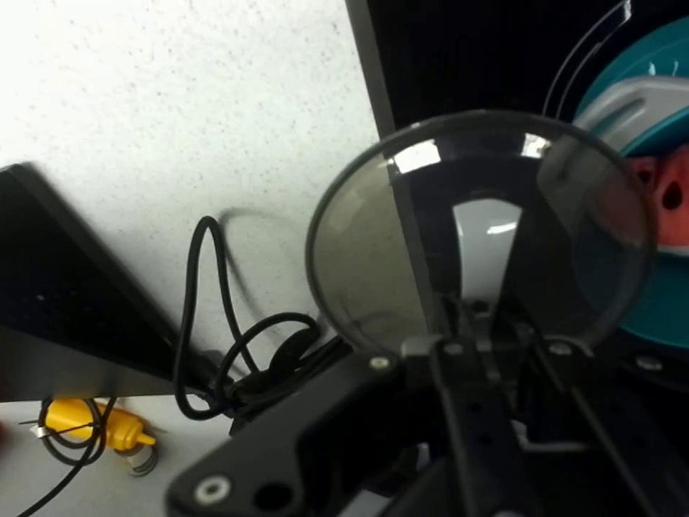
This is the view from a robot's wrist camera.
Please tell me the depth of the black lid at (421, 222) as seen from the camera.
Answer: 16.1 cm
Identify the one closer to the camera: the surface at (239, 138) or the surface at (679, 459).
Answer: the surface at (679, 459)
distance from camera to the surface at (390, 365)?
Answer: 11.8 cm
the depth at the surface at (621, 264)?
Answer: 16.3 cm
Estimate how far from the lens the surface at (413, 116) is.
Answer: 26.6 cm
Guess how far the surface at (76, 116) is from the lens.
Answer: 32.6 cm
What's the z-distance of the surface at (464, 341) from the camera?
Answer: 13.0 cm
